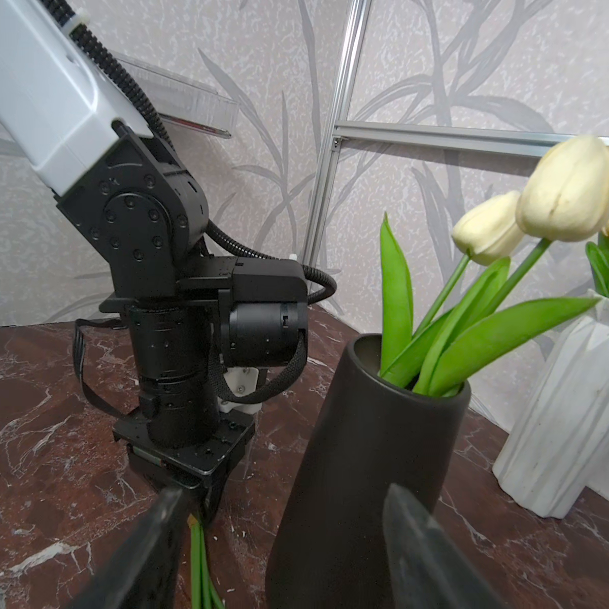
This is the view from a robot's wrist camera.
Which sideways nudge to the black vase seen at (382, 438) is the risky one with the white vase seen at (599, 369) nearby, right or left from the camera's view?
Right
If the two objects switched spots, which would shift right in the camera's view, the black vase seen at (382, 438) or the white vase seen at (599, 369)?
The black vase
